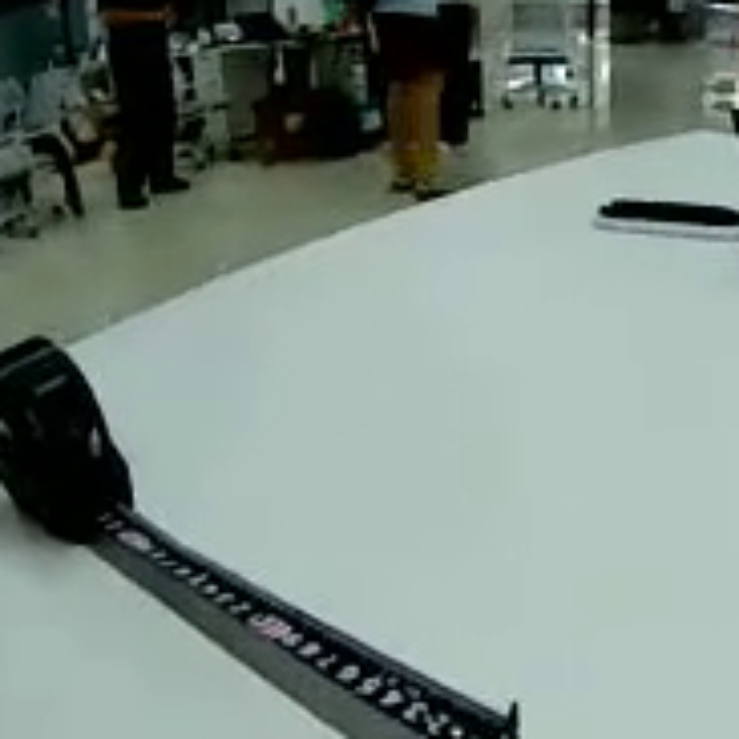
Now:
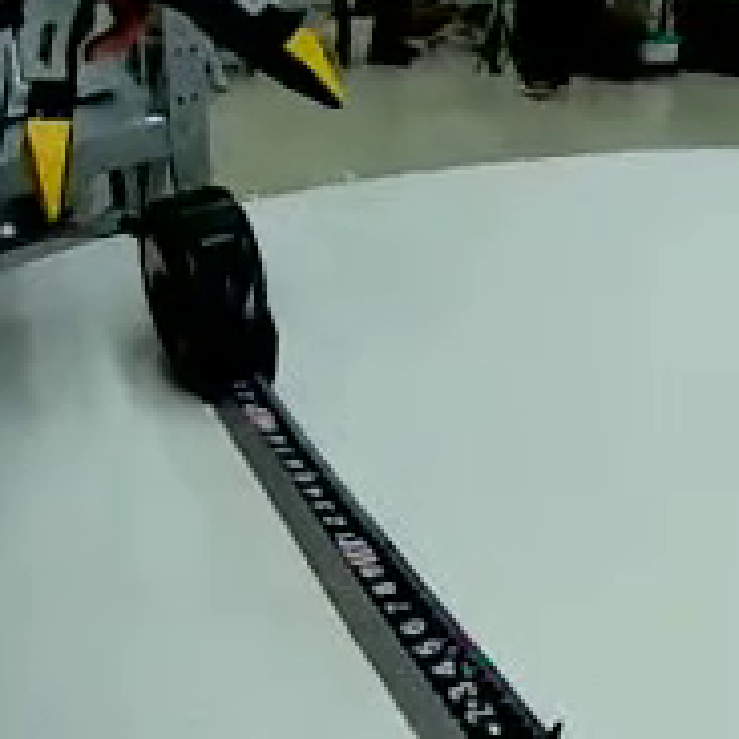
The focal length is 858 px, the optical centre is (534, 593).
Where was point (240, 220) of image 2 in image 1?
[65, 362]
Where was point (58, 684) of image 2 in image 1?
out of view
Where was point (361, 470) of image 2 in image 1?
[244, 559]
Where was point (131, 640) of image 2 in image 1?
out of view
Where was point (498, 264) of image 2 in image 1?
[301, 347]
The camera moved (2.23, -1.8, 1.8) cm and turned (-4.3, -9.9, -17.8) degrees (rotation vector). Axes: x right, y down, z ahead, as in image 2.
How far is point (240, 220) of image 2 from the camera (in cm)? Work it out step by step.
Same point in image 1: (65, 362)
Lens distortion: too large to triangulate
Estimated depth ~ 34.0 cm
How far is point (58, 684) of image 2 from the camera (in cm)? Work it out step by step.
Same point in image 1: out of view, so can't triangulate
Estimated depth ~ 25.2 cm
